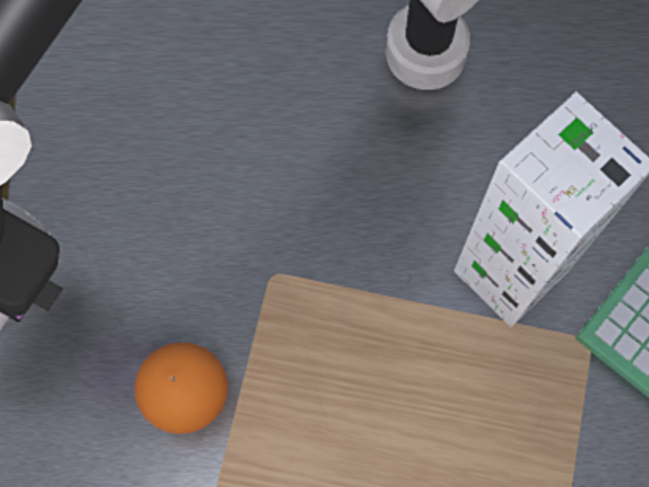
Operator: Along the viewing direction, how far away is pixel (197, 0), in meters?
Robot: 0.832 metres
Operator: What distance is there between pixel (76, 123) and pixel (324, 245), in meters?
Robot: 0.240 metres
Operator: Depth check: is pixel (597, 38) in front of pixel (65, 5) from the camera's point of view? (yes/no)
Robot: no
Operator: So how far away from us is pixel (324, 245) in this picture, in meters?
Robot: 0.754 metres
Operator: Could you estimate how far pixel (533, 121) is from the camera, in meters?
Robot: 0.789 metres
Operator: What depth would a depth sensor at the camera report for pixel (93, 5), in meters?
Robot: 0.831 metres
